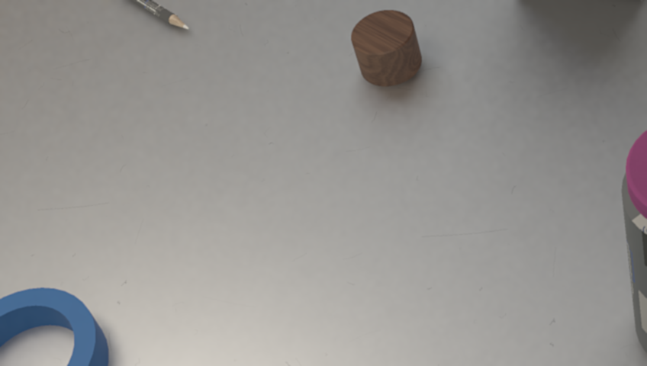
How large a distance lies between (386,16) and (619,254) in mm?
259

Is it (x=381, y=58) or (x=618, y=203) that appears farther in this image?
(x=381, y=58)

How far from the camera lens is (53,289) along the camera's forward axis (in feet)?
2.812

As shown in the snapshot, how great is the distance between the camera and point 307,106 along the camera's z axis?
946 millimetres

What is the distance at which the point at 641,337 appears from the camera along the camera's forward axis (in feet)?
2.412

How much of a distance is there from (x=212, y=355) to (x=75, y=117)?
0.895 ft

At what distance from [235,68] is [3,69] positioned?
20.9 cm

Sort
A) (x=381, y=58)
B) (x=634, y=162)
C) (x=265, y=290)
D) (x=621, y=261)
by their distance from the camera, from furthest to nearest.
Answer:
(x=381, y=58)
(x=265, y=290)
(x=621, y=261)
(x=634, y=162)

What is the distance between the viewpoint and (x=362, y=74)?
37.26 inches

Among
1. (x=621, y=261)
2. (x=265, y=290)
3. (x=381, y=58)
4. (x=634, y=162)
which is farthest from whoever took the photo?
(x=381, y=58)

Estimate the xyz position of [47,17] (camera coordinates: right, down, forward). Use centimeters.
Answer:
(-23.6, -14.2, 109.2)

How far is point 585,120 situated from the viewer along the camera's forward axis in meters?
0.872

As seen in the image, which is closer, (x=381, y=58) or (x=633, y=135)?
(x=633, y=135)

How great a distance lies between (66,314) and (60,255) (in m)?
0.079

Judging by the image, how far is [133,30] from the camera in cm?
105.3

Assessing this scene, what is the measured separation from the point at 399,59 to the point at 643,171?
1.010ft

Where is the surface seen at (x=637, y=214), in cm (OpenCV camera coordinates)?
(16.0, 1.6, 64.8)

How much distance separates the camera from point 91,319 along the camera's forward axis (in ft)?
2.729

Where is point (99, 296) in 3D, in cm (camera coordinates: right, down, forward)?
(-15.4, 7.8, 87.5)

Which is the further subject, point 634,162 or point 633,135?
point 633,135

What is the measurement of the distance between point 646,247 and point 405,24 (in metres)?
0.330

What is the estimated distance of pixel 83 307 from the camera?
2.757ft

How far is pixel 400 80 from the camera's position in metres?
0.935
